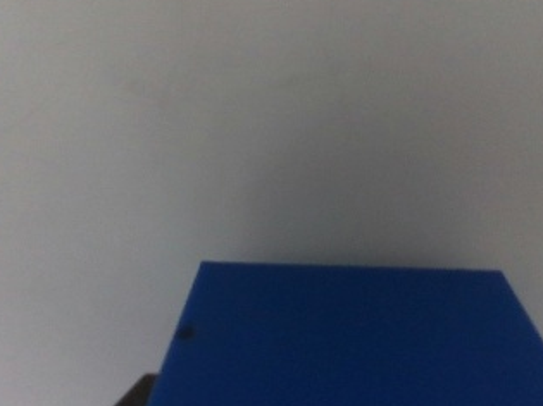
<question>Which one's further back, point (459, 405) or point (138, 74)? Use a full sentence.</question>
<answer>Seen from the camera, of point (459, 405) and point (138, 74) the further one is point (138, 74).</answer>
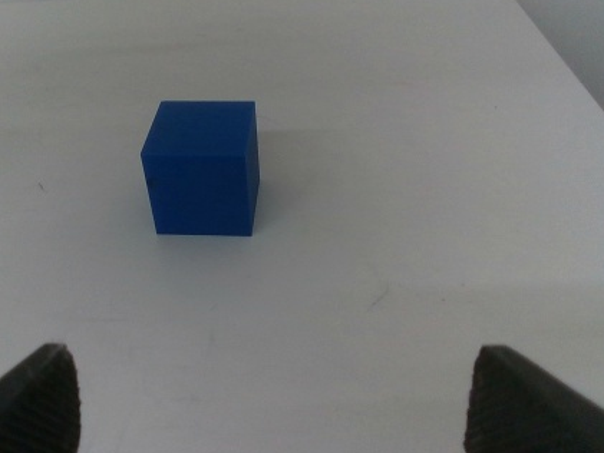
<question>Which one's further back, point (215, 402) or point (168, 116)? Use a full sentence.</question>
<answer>Seen from the camera, of point (215, 402) and point (168, 116) the further one is point (168, 116).</answer>
